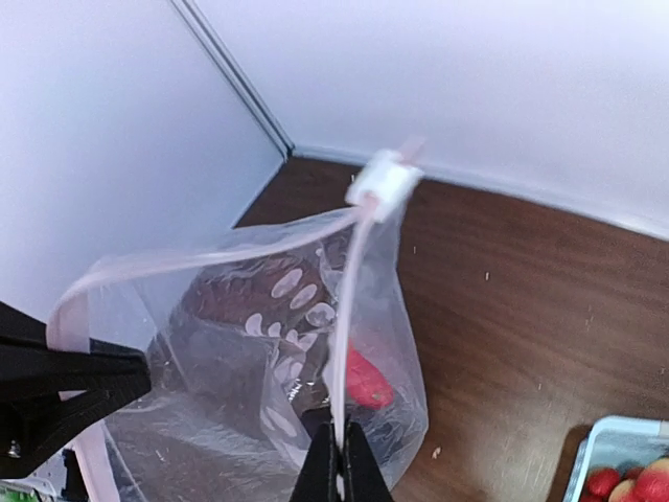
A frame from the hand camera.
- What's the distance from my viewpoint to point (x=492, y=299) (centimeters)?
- Roughly 40.0 centimeters
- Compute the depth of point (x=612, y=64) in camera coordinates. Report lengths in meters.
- Roughly 0.250 meters
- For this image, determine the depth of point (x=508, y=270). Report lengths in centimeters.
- Roughly 41.1 centimeters
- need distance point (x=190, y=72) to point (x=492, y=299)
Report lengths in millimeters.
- Roughly 650 millimeters
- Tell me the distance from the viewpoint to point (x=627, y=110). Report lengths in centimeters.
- Roughly 27.4 centimeters
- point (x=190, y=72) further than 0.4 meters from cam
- Yep
